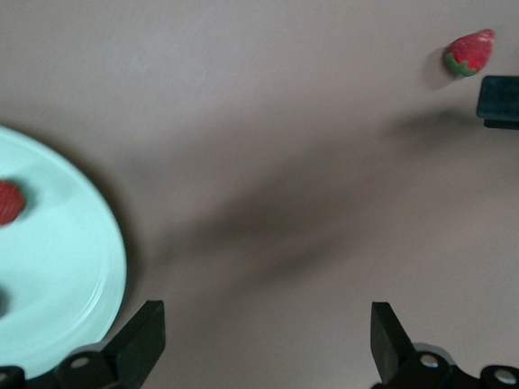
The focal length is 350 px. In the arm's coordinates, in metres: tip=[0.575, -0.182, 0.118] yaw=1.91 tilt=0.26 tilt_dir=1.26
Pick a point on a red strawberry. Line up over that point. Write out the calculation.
Red strawberry: at (467, 55)
Spot straight below the gripper: (246, 217)
Offset right in the picture ≈ 0.183 m
Offset up in the picture ≈ 0.126 m
Picture right, in the arm's axes = (cos(yaw), sin(yaw)) = (cos(1.91), sin(1.91)) = (-0.333, 0.943)
Picture up, in the arm's axes = (-sin(yaw), cos(yaw)) = (-0.943, -0.333)
Move = offset right × picture right + offset up × picture up = 0.183 × (-0.333, 0.943) + 0.126 × (-0.943, -0.333) = (-0.180, 0.131) m
Goal = tip + move = (0.575, -0.182) + (-0.180, 0.131) = (0.395, -0.051) m
Distance to move = √((-0.180)² + 0.131²) = 0.223 m
Lined up before the move (within 0.02 m)? 0.223 ≥ 0.02, so no
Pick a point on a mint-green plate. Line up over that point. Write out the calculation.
Mint-green plate: at (63, 257)
Spot straight below the gripper: (246, 217)
Offset right in the picture ≈ -0.136 m
Offset up in the picture ≈ -0.017 m
Picture right, in the arm's axes = (cos(yaw), sin(yaw)) = (cos(1.91), sin(1.91)) = (-0.333, 0.943)
Picture up, in the arm's axes = (-sin(yaw), cos(yaw)) = (-0.943, -0.333)
Move = offset right × picture right + offset up × picture up = -0.136 × (-0.333, 0.943) + (-0.017) × (-0.943, -0.333) = (0.061, -0.123) m
Goal = tip + move = (0.575, -0.182) + (0.061, -0.123) = (0.636, -0.305) m
Distance to move = √(0.061² + (-0.123)²) = 0.137 m
Lined up before the move (within 0.02 m)? 0.137 ≥ 0.02, so no
